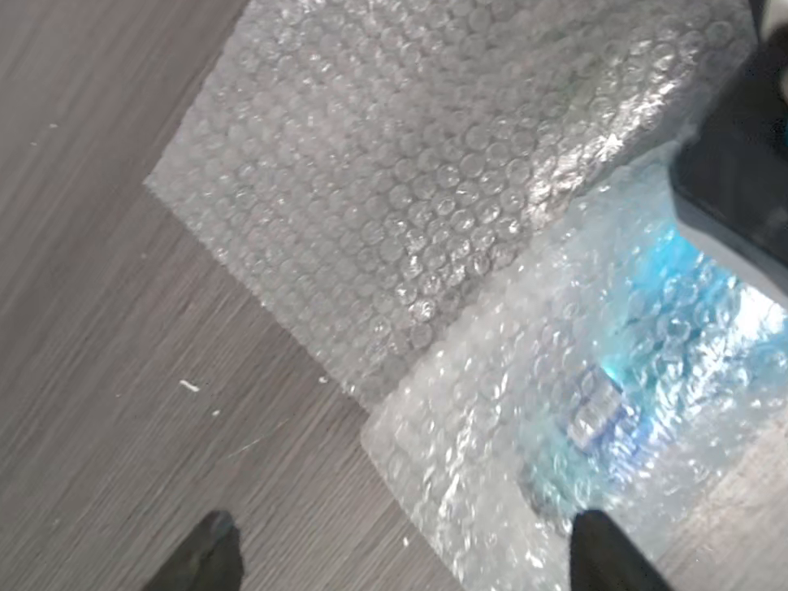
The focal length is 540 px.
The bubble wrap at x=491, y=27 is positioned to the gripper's right.
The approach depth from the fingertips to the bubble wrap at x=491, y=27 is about 17.7 cm.
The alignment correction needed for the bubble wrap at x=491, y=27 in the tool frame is 4.0 cm right and 5.9 cm up.
